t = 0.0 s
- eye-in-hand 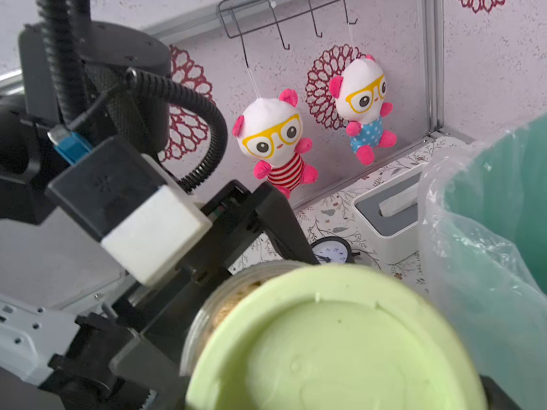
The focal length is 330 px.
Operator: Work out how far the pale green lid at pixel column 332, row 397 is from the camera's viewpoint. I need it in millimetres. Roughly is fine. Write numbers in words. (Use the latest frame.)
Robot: seventy-seven millimetres
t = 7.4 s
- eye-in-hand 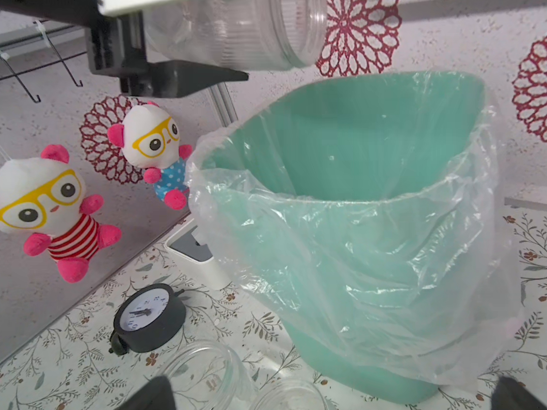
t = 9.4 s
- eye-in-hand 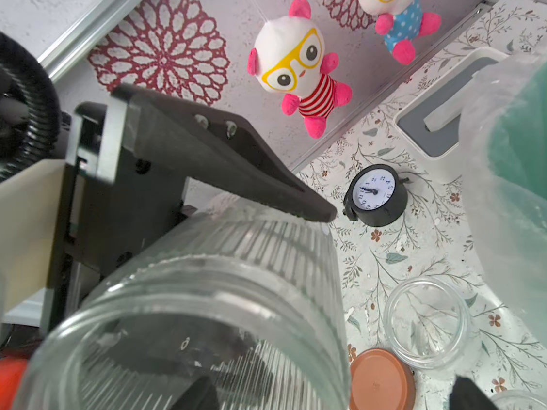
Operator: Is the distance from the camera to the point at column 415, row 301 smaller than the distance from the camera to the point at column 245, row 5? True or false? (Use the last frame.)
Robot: true
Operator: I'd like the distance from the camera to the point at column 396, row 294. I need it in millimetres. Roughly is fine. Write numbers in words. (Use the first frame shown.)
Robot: seventy-three millimetres
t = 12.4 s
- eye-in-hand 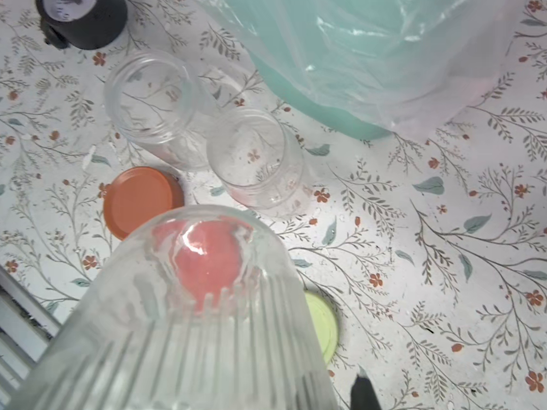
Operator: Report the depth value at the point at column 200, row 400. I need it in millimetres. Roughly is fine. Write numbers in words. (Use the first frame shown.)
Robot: seventy-eight millimetres
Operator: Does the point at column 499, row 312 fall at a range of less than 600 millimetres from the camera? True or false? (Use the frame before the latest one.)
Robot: true
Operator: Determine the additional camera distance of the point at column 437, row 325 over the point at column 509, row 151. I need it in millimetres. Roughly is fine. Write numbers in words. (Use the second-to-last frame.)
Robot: two hundred four millimetres
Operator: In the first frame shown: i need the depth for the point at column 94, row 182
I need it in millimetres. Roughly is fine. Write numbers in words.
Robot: one hundred twenty-seven millimetres
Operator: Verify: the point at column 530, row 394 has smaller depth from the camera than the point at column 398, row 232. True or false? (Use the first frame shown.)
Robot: true
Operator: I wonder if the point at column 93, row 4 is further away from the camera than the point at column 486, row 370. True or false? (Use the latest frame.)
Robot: true
